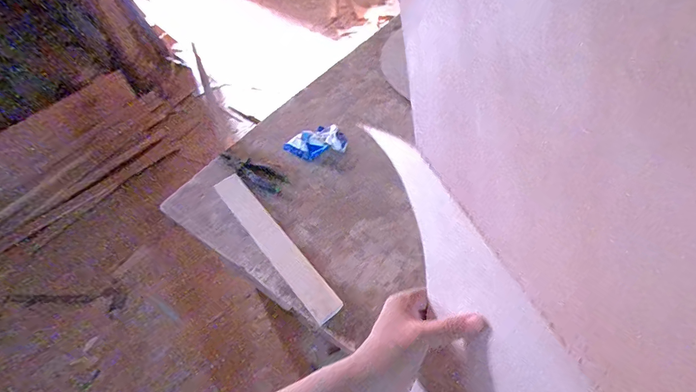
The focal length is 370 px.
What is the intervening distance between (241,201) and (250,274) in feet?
0.53

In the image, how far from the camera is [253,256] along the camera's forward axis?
71.3 centimetres

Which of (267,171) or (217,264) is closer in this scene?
(217,264)

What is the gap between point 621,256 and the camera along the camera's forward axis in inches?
11.31

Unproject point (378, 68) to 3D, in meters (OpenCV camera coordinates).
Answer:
(0.084, -0.350, 1.029)

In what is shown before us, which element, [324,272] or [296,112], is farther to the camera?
[296,112]

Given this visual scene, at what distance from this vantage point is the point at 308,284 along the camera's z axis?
2.182 ft

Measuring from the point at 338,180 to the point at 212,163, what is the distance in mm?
283

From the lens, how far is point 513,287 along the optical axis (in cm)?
34.0

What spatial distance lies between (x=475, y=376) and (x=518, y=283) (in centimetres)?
11.2

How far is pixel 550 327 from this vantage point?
31.4cm

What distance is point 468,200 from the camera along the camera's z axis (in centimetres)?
38.2

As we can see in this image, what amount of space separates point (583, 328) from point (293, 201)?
1.917 ft

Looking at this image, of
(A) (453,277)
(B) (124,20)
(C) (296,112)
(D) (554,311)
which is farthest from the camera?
(B) (124,20)

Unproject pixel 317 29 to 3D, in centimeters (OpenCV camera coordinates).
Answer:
(-20.0, -108.3, 246.2)

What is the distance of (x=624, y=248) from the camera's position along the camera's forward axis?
28.7 centimetres

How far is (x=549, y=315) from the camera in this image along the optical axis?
314 millimetres

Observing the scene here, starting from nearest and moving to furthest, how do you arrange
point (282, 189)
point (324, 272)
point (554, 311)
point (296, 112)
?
point (554, 311) → point (324, 272) → point (282, 189) → point (296, 112)

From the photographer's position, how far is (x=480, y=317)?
362 mm

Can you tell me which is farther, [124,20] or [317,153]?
[124,20]

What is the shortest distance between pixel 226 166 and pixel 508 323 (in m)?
0.67

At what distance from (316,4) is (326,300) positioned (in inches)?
94.47

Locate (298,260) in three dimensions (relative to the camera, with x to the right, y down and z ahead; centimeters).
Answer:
(-9.3, 12.1, 70.0)
